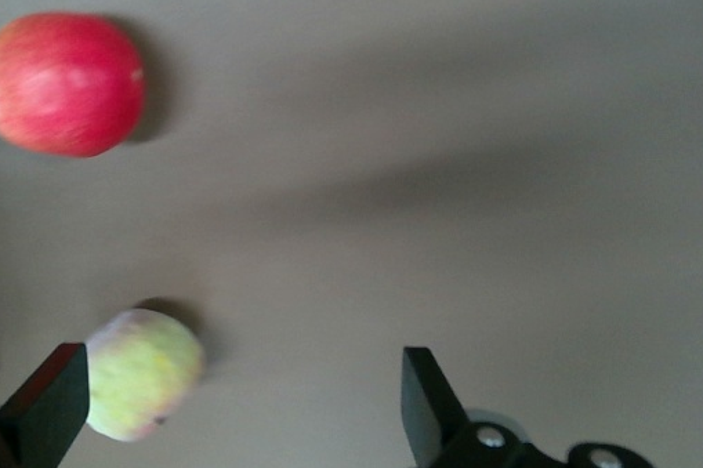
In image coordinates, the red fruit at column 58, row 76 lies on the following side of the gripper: left.
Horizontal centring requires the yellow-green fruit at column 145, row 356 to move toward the right.
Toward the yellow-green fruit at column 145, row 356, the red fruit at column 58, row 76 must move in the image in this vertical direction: down.
